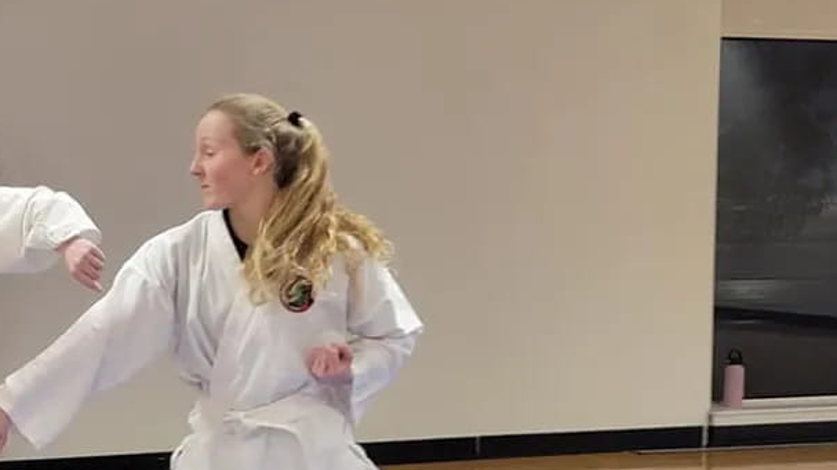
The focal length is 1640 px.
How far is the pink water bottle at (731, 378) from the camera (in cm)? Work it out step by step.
Edges: (736, 348), (731, 408)
Physical size ~ 30.5 cm
Apparent size = sqrt((736 - 731)**2 + (408 - 348)**2) = 60 px
Depth = focal length * physical size / apparent size = 1640 * 30.5 / 60 = 833.7 cm
